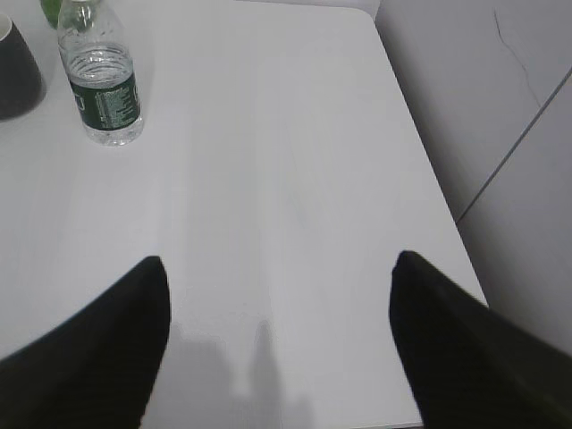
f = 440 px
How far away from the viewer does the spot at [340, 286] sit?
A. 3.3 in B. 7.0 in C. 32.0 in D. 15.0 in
D. 15.0 in
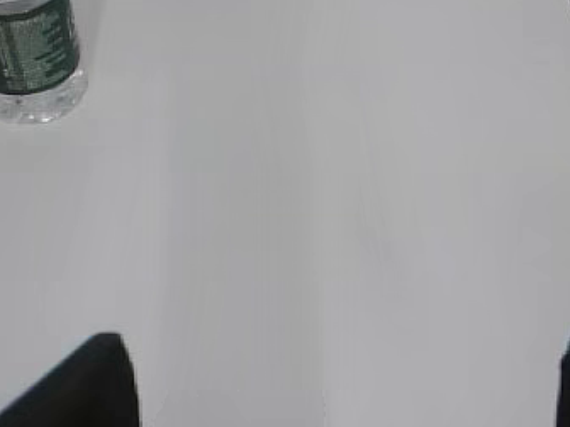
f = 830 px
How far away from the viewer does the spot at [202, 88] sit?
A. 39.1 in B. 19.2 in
B. 19.2 in
